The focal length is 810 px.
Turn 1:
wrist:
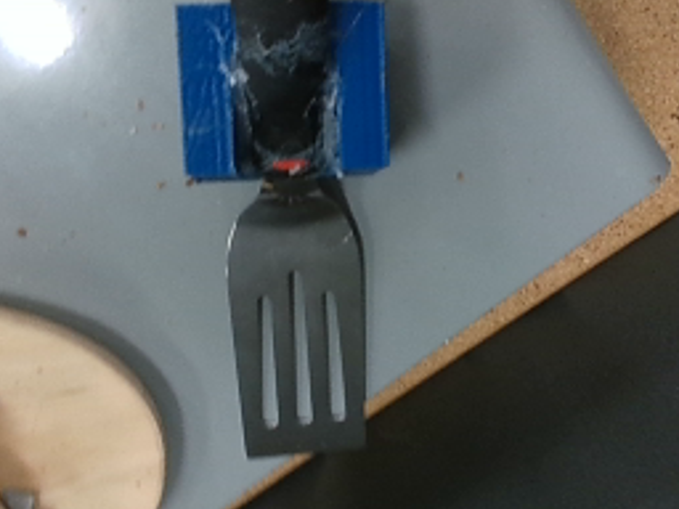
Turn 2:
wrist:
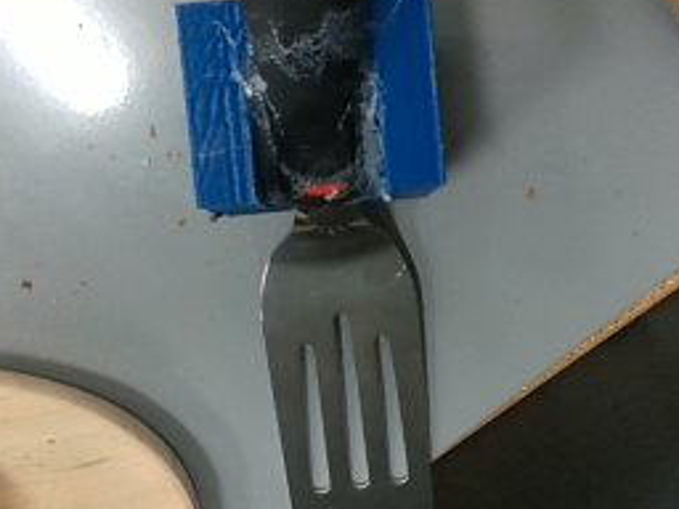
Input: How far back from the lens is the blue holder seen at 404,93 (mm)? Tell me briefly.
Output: 159mm, roughly.
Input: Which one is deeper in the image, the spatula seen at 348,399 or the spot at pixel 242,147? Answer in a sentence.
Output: The spatula seen at 348,399 is further away.
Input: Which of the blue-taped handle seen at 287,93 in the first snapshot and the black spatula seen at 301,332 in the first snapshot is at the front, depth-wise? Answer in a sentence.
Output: That's the blue-taped handle.
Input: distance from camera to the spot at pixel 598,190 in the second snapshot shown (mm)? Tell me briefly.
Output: Approximately 213mm.
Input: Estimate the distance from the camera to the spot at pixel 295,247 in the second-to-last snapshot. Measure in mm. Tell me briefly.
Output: Depth: 254mm.
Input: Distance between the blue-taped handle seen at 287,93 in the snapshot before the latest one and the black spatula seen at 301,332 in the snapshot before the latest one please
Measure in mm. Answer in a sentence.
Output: It's about 97mm.
